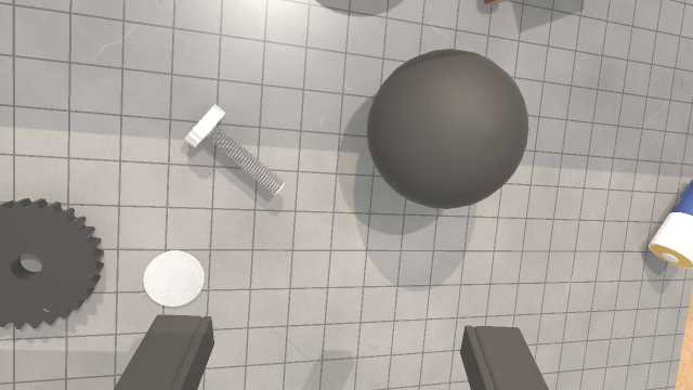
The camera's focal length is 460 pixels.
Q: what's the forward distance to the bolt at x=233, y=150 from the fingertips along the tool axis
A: Approximately 0.079 m.
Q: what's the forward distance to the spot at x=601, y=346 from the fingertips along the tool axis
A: Approximately 0.120 m.
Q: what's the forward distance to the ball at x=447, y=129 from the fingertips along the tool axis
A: Approximately 0.057 m.
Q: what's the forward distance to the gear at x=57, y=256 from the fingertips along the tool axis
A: Approximately 0.049 m.
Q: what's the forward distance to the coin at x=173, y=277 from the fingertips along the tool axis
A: Approximately 0.065 m.
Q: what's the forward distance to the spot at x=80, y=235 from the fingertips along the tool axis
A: Approximately 0.054 m.
